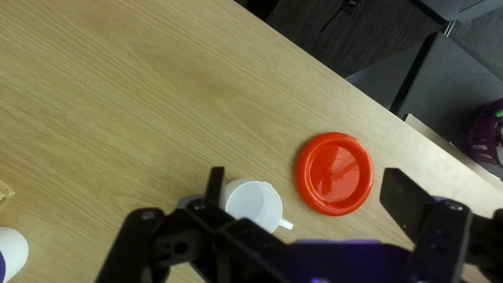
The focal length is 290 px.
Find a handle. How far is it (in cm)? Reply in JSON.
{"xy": [285, 223], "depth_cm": 37.0}
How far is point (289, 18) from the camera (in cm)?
126.5
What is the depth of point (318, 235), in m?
0.465
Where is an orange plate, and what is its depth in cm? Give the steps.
Pixel: (334, 165)
Edge pixels: (335, 133), (335, 215)
Size in pixels = 215 - 133 = 82 px
Physical size: about 13.3 cm
Depth = focal length * physical size / size in pixels = 290 * 13.3 / 82 = 47.0 cm
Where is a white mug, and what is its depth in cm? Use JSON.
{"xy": [250, 199], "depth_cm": 35.8}
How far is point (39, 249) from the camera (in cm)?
37.1
